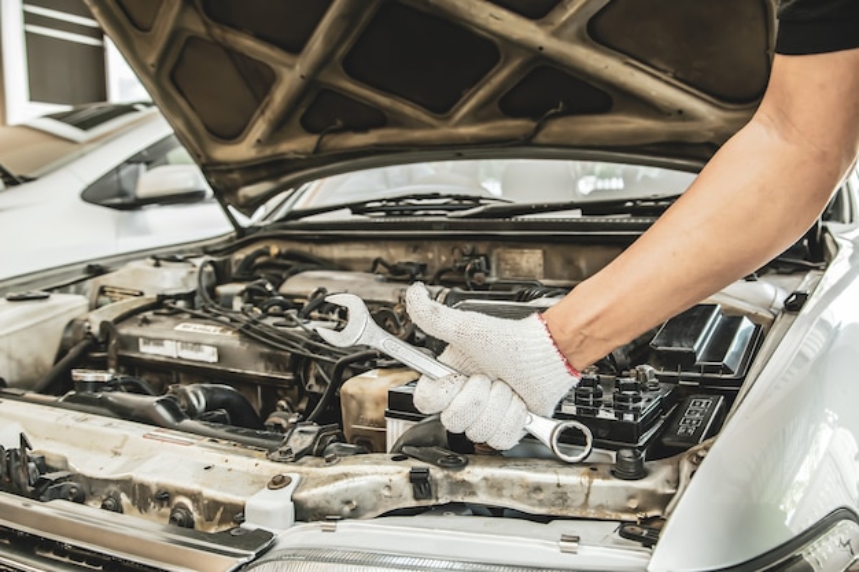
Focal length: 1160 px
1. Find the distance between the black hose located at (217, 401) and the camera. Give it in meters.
1.47 m
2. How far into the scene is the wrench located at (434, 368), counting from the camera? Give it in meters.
1.16 m
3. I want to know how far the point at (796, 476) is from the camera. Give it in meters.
1.03 m
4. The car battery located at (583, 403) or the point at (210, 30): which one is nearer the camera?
the car battery located at (583, 403)
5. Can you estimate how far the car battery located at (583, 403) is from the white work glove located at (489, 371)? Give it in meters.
0.12 m
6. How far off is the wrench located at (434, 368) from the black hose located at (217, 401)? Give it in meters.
0.42 m
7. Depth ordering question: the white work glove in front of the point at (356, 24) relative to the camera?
yes
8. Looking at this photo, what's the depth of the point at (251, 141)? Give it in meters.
1.83 m
